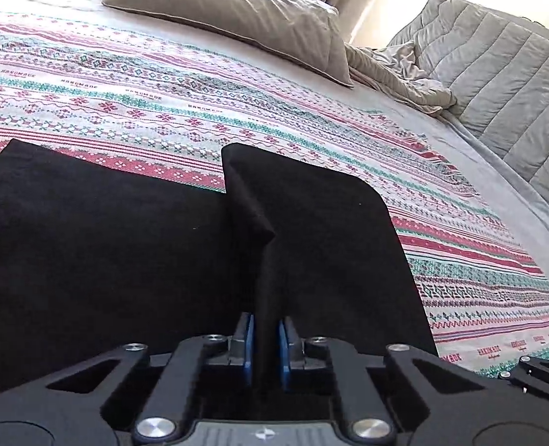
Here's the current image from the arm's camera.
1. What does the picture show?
A robot gripper is over a black piece of clothing that lies on a bed with a striped, patterned cover, with pillows or cushions behind it.
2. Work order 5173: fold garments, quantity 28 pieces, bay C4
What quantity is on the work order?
The work order lists 28 pieces.
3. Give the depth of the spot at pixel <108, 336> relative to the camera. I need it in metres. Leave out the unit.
0.143
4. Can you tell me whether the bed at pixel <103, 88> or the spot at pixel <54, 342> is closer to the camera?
spot at pixel <54, 342>
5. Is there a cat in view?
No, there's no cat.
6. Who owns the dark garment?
The photo can't show who owns it.
